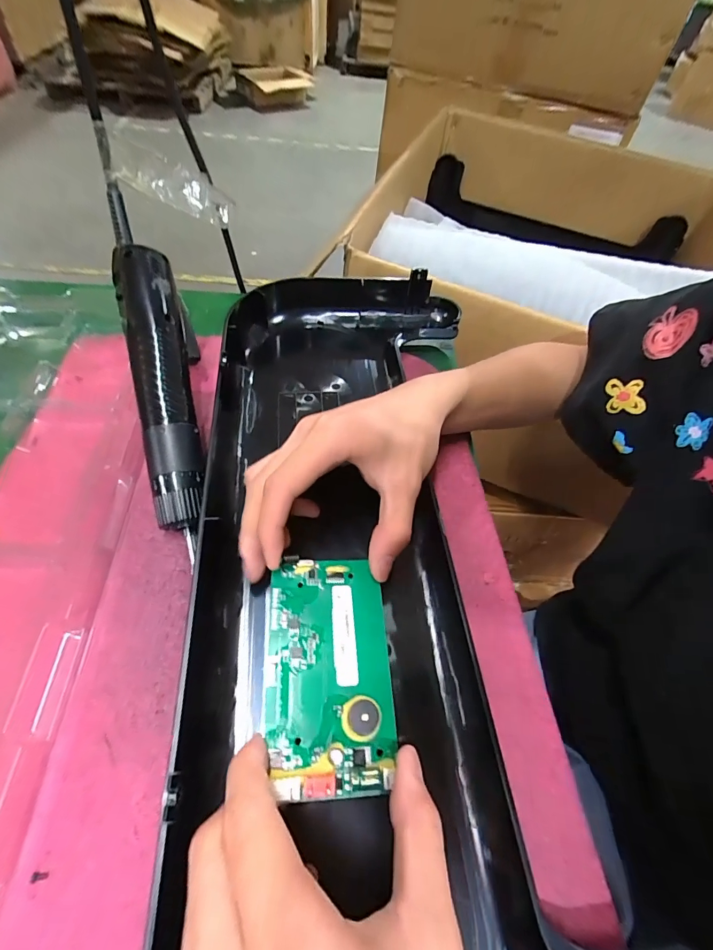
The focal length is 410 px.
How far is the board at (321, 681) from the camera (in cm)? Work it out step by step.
Edges: (312, 559), (330, 800)
Actual size ≈ 11.9 cm
Size in pixels = √((330 - 312)² + (800 - 559)²) = 242 px
Depth = focal length · actual size / size in pixels = 410 · 11.9 / 242 = 20.2 cm
